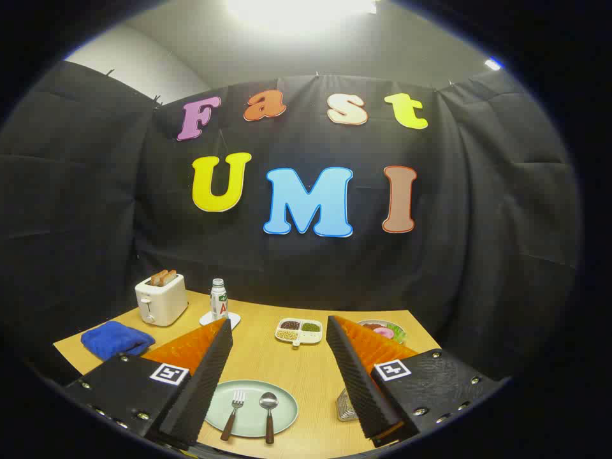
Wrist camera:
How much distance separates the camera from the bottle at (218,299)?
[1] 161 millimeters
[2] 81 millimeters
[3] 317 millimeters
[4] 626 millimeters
[4]
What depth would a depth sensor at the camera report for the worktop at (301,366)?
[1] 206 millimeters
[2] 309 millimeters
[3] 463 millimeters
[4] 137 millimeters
[3]
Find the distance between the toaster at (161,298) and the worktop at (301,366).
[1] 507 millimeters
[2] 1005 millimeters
[1]
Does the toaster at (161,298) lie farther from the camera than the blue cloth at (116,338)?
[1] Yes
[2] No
[1]
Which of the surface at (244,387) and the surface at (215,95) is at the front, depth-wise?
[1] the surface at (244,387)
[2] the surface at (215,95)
[1]
